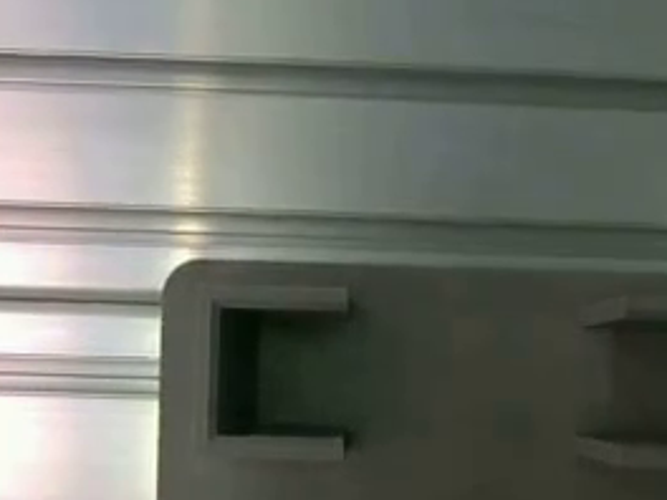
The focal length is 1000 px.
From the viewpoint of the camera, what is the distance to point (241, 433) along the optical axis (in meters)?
0.236

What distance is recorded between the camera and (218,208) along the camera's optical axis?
266mm

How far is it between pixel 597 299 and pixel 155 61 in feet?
0.431

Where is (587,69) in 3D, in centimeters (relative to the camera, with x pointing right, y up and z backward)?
(6.8, 4.7, -27.0)

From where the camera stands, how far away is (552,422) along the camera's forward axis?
0.254 metres

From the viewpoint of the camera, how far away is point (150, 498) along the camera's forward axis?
0.258 metres

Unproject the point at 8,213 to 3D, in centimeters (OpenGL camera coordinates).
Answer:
(-8.5, 0.9, -26.8)

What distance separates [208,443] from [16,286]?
3.21 inches

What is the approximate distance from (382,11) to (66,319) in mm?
116

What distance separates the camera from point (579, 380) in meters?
0.255

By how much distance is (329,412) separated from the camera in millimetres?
255

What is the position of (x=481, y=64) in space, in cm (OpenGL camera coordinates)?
(3.9, 4.8, -27.1)

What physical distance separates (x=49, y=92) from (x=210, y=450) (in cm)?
11.1

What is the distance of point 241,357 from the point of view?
23.9 centimetres

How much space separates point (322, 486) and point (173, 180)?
0.292 ft

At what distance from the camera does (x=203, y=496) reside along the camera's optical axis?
0.829 feet

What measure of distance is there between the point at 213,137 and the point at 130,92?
0.025 metres

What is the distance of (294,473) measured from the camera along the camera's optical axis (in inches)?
9.96
